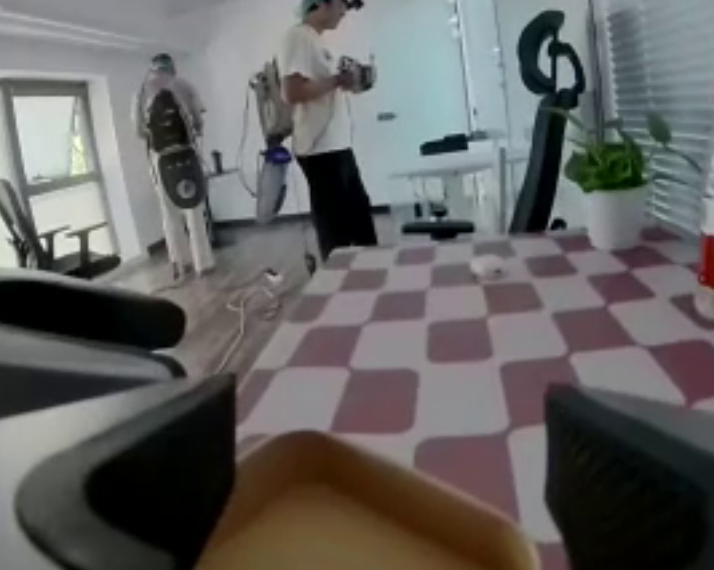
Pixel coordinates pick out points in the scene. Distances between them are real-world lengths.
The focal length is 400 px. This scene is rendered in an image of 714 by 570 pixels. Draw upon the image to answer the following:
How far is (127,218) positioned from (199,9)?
2.318 metres

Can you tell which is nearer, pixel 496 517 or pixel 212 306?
pixel 496 517

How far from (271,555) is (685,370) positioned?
12.98 inches

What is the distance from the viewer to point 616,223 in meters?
0.510

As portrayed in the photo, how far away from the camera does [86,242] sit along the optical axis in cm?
204.9

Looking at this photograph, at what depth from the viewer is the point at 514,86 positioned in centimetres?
152.6

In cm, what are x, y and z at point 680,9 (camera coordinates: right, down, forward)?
(51.2, -41.1, 41.6)

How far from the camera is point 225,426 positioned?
89 mm

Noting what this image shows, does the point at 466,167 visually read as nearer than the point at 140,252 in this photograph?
Yes

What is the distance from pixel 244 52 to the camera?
3.645m

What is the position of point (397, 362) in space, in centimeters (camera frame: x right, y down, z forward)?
(3.7, 7.5, 39.0)

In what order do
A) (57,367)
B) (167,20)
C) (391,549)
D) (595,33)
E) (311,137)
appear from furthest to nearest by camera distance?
(167,20) > (311,137) > (595,33) > (391,549) > (57,367)

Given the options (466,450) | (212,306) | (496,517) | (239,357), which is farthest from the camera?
(212,306)

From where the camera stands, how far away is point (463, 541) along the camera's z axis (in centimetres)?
19.0

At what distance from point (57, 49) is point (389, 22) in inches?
116.17

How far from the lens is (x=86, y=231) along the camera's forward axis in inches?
79.78

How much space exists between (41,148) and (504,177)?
369.0cm

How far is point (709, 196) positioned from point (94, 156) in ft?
14.261

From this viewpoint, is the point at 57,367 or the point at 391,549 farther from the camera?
the point at 391,549

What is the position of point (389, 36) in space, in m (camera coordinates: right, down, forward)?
(0.273, -2.352, 3.334)

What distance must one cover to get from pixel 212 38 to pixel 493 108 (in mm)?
3238

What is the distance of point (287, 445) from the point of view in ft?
0.810

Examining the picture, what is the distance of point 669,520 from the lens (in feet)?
0.163
